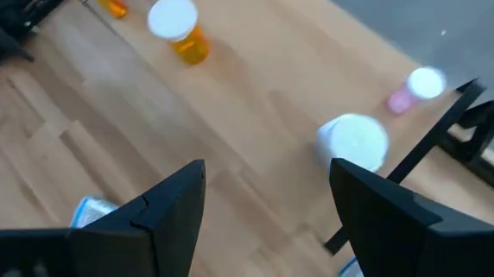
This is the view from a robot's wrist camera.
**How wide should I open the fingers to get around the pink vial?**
roughly 2.1 cm

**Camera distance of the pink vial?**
roughly 22.0 cm

